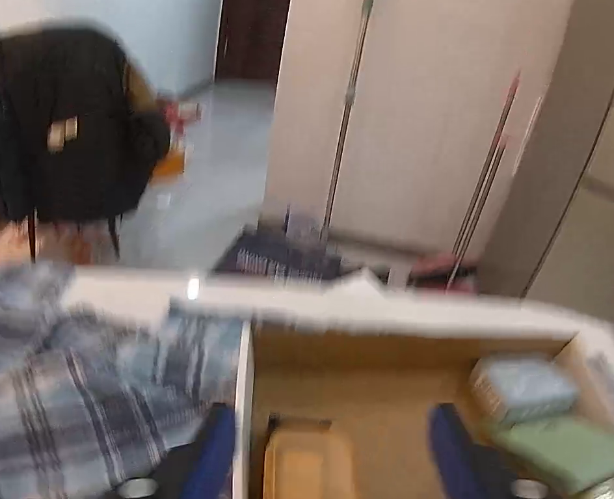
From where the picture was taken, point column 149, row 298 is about 28.6 centimetres away.
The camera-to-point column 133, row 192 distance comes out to 123.7 centimetres.
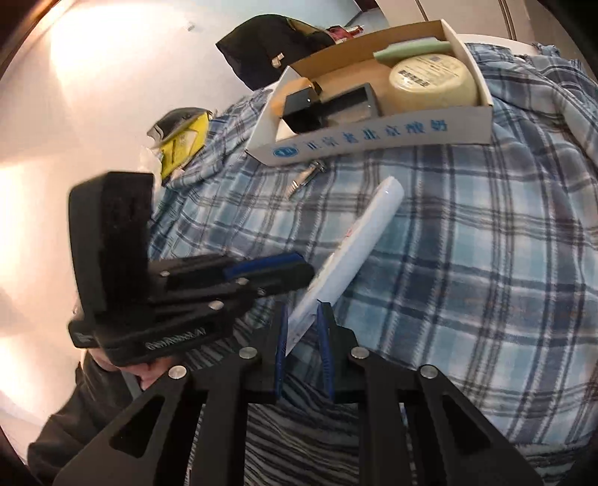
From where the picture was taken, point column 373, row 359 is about 7.5 centimetres away.
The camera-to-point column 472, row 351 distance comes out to 8.9 centimetres.
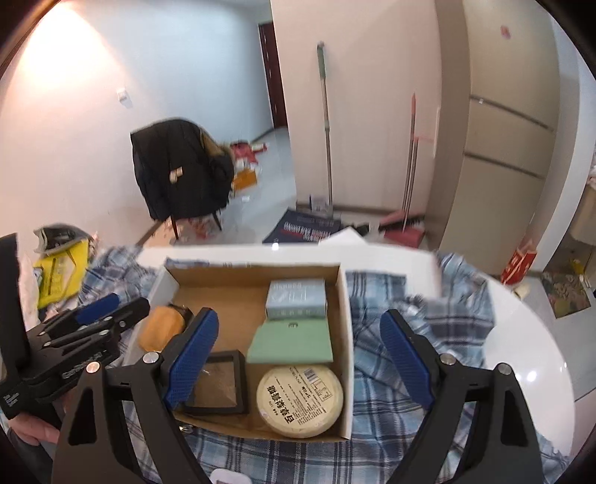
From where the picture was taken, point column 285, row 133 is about 356.6 centimetres away.
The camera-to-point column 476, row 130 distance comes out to 60.6 centimetres.
